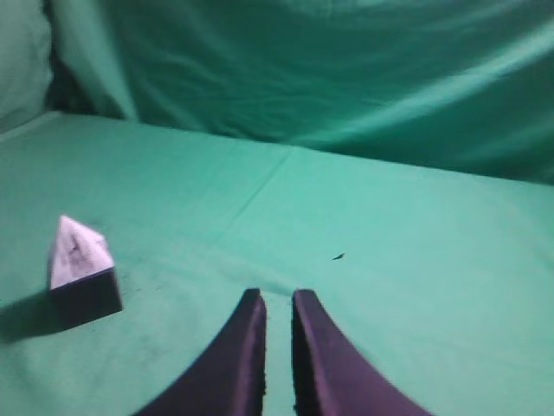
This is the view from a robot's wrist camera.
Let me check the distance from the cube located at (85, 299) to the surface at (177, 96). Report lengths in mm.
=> About 545 millimeters.
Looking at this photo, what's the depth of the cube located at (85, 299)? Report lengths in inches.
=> About 17.3 inches.
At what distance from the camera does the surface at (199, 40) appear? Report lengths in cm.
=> About 80.1 centimeters.
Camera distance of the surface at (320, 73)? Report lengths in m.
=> About 0.731 meters.
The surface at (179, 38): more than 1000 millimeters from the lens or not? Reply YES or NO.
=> NO.
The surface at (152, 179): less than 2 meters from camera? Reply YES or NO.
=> YES.
